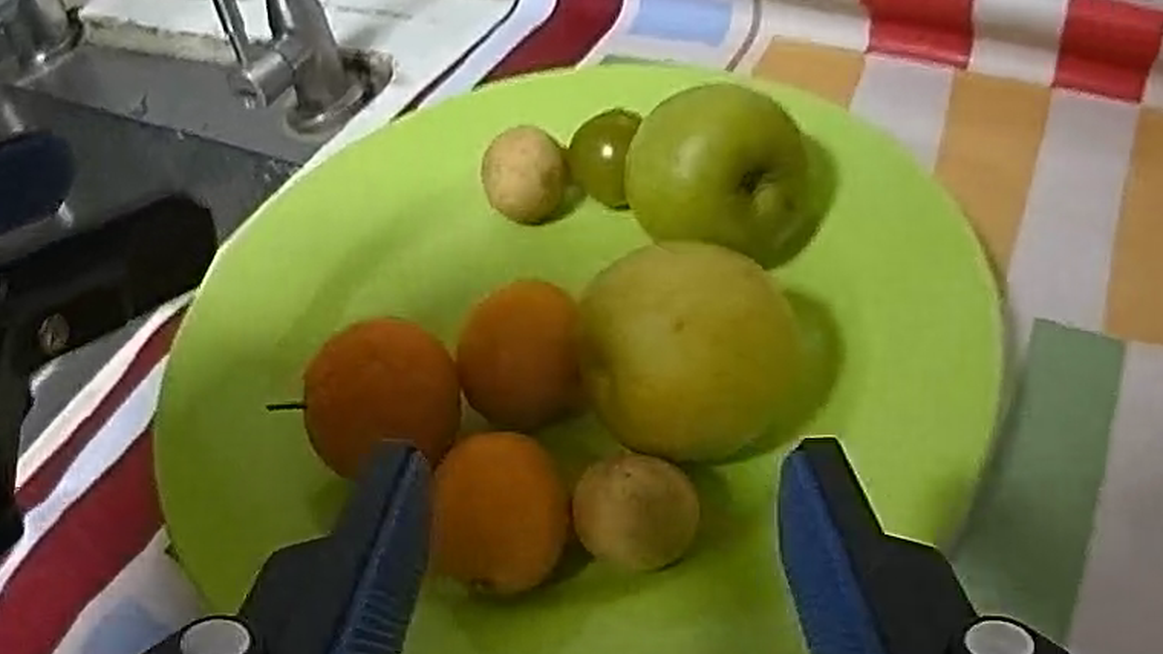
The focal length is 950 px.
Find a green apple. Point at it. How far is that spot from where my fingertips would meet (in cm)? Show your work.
Where the fingertips would meet: at (612, 468), depth ≈ 12.9 cm
Green apple: at (723, 160), depth ≈ 23.6 cm
Ahead = object depth - fingertip depth = 23.6 - 12.9 = 10.7 cm
Right of the fingertips ≈ 2.8 cm
Down from the fingertips ≈ -4.8 cm
Distance = sqrt(ahead^2 + right^2 + down^2) = sqrt(10.7^2 + 2.8^2 + (-4.8)^2) = 12.1 cm
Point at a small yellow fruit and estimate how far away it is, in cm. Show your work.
Position in the image: (637, 506)
Edge pixels: (573, 513), (700, 513)
Apparent size = 700 - 573 = 127 px
True size ≈ 2.6 cm
Depth = focal length * true size / apparent size = 950 * 2.6 / 127 = 19.4 cm
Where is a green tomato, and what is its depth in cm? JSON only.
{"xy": [594, 153], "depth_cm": 27.6}
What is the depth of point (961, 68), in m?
0.320
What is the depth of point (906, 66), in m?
0.327
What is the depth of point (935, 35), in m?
0.322
